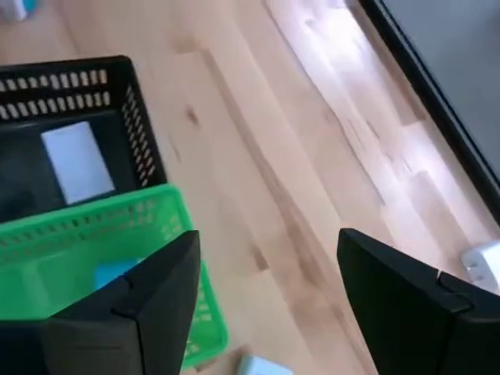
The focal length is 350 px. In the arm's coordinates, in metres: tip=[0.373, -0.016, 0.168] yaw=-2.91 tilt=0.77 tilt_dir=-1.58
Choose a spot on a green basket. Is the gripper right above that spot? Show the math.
Green basket: pixel (10, 271)
Where the gripper would land: (215, 289)
Gap right in the picture ≈ -0.139 m
Gap up in the picture ≈ 0.012 m
Picture right, in the arm's axes = (cos(yaw), sin(yaw)) = (cos(-2.91), sin(-2.91)) = (-0.973, -0.230)
Picture up, in the arm's axes = (-sin(yaw), cos(yaw)) = (0.230, -0.973)
Move = gap right × picture right + gap up × picture up = -0.139 × (-0.973, -0.230) + 0.012 × (0.230, -0.973) = (0.138, 0.020) m
Target = tip + move = (0.373, -0.016) + (0.138, 0.020) = (0.511, 0.004) m
Distance to move = √(0.138² + 0.020²) = 0.139 m
Lined up (within 0.02 m)? 0.139 ≥ 0.02, so no
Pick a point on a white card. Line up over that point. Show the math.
White card: pixel (83, 177)
Where the gripper would land: (215, 289)
Gap right in the picture ≈ -0.098 m
Gap up in the picture ≈ 0.082 m
Picture right, in the arm's axes = (cos(yaw), sin(yaw)) = (cos(-2.91), sin(-2.91)) = (-0.973, -0.230)
Picture up, in the arm's axes = (-sin(yaw), cos(yaw)) = (0.230, -0.973)
Move = gap right × picture right + gap up × picture up = -0.098 × (-0.973, -0.230) + 0.082 × (0.230, -0.973) = (0.114, -0.057) m
Target = tip + move = (0.373, -0.016) + (0.114, -0.057) = (0.487, -0.073) m
Distance to move = √(0.114² + (-0.057)²) = 0.127 m
Already lined up (within 0.02 m)? 0.127 ≥ 0.02, so no
